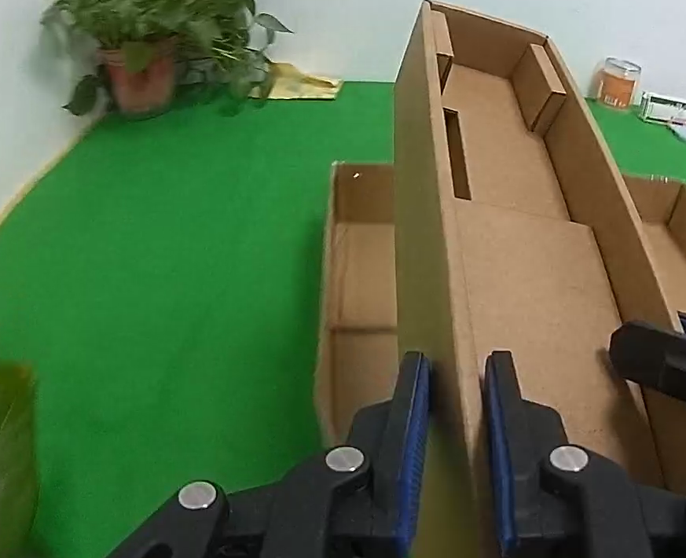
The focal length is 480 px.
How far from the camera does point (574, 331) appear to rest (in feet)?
0.450

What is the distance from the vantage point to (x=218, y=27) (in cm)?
76.1

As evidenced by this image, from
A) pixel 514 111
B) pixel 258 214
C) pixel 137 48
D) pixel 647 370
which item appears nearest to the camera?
pixel 647 370

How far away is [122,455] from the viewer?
0.350 metres

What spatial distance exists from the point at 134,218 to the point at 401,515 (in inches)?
23.95

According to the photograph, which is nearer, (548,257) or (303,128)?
(548,257)

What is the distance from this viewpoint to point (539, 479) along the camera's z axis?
68mm

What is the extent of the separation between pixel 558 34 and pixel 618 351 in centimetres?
97.6

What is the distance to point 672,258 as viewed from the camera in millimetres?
493

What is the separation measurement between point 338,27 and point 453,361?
953 mm

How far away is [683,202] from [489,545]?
607mm

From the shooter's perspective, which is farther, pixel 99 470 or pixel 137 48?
pixel 137 48

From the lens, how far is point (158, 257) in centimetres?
53.4

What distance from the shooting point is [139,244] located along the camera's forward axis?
55.2 centimetres

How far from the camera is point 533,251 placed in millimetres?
152

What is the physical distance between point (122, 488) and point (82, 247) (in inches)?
13.05

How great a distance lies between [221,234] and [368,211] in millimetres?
177

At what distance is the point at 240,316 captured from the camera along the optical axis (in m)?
0.466

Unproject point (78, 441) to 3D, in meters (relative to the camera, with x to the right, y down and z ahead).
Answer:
(-0.234, 0.140, 0.356)

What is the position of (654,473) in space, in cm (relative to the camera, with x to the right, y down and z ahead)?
(8.8, 6.2, 11.4)

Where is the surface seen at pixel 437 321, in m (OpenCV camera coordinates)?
(0.022, 0.010, 0.113)

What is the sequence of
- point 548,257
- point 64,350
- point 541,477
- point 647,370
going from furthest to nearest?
1. point 64,350
2. point 548,257
3. point 647,370
4. point 541,477

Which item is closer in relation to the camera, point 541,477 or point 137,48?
point 541,477
